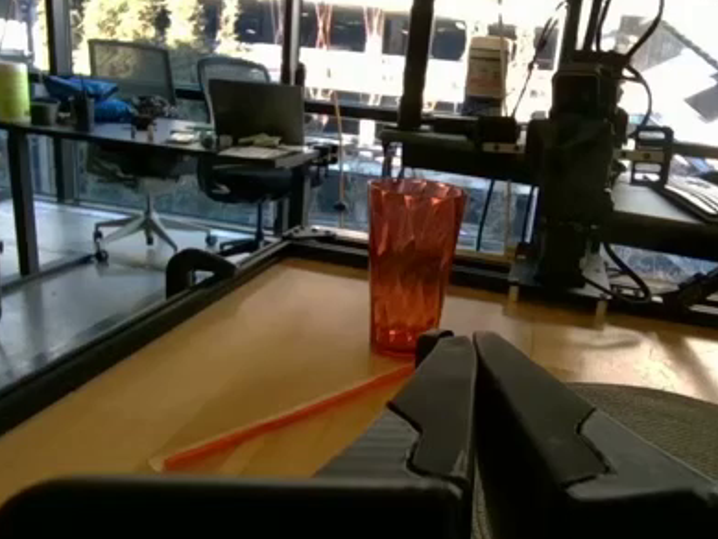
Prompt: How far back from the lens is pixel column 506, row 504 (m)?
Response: Roughly 0.076 m.

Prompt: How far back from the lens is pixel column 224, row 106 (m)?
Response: Roughly 1.853 m.

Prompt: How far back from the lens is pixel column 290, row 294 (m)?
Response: Roughly 0.713 m.

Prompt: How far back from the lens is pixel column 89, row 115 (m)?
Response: Roughly 1.869 m.

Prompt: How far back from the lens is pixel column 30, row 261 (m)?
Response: Roughly 2.224 m.

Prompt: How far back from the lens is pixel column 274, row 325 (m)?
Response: Roughly 0.626 m.

